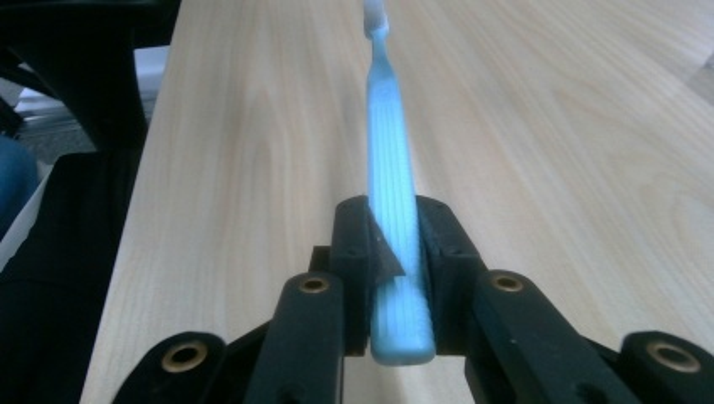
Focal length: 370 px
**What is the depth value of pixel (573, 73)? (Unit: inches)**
Approximately 9.1 in

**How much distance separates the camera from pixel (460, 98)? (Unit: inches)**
Approximately 8.6 in

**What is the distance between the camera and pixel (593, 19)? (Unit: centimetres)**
Approximately 26.9 cm

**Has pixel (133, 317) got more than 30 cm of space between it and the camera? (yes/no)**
No

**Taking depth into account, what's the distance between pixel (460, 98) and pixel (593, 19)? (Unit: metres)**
Approximately 0.145 m

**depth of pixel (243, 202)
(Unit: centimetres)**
Approximately 17.5 cm

